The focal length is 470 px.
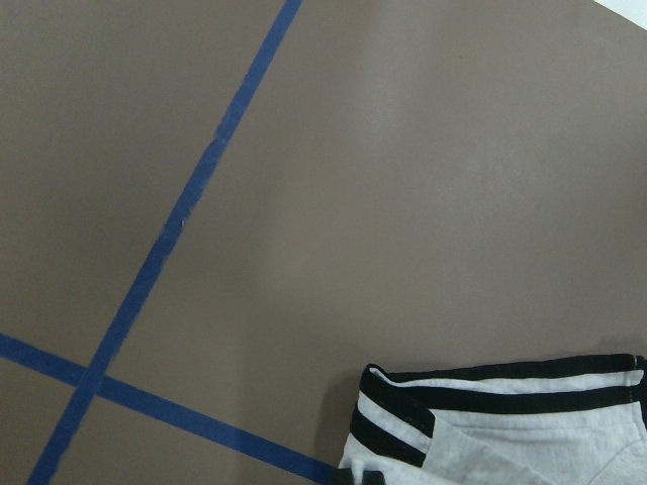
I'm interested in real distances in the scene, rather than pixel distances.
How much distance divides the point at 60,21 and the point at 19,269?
148 millimetres

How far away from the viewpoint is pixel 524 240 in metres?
0.306

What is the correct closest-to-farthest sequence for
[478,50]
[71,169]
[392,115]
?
[71,169]
[392,115]
[478,50]

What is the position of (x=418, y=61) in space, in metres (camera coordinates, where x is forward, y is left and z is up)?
(0.323, -0.065, 0.127)

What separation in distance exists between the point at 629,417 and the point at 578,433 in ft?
0.132

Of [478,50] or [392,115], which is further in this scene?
[478,50]

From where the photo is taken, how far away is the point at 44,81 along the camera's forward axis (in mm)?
262

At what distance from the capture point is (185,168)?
0.267 meters

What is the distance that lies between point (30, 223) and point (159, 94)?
100mm

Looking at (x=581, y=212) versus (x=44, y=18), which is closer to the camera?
(x=44, y=18)

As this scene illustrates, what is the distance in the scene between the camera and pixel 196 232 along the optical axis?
259mm

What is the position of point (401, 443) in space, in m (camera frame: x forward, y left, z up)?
(0.237, -0.039, -0.100)

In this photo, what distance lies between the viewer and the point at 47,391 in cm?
22.4

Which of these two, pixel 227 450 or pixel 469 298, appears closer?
pixel 227 450

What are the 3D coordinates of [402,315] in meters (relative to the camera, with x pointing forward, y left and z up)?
(0.274, -0.046, -0.041)

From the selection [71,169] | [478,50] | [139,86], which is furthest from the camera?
[478,50]

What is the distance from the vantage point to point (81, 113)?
0.262 meters

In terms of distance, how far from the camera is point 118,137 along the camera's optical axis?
0.865 feet

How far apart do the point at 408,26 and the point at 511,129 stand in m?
0.101

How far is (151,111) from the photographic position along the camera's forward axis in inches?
10.69

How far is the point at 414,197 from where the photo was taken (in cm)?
29.6

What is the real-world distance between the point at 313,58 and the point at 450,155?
109 mm

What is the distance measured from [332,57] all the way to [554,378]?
0.245m
